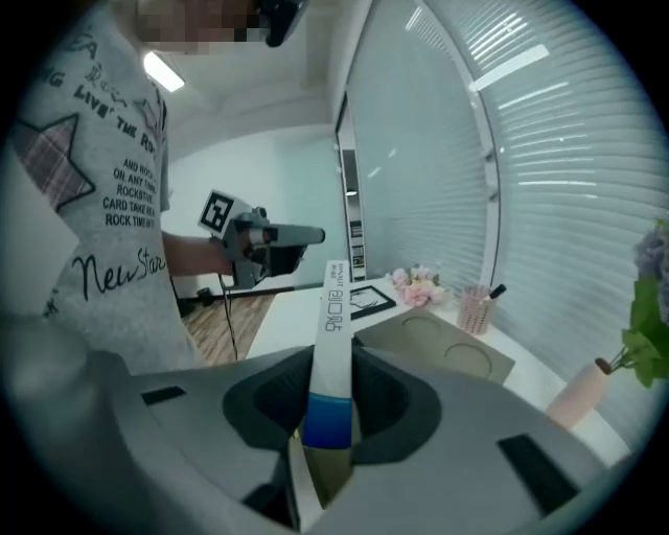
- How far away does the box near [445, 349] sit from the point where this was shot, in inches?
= 8.5
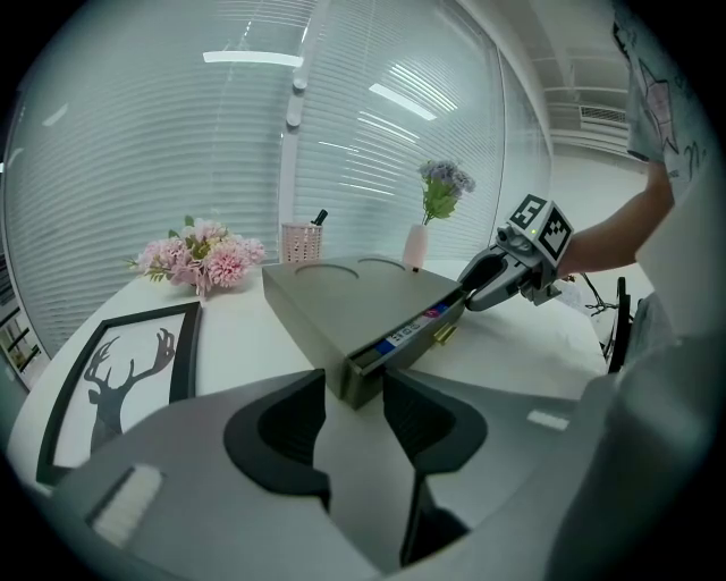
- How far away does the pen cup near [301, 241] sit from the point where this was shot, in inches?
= 11.9
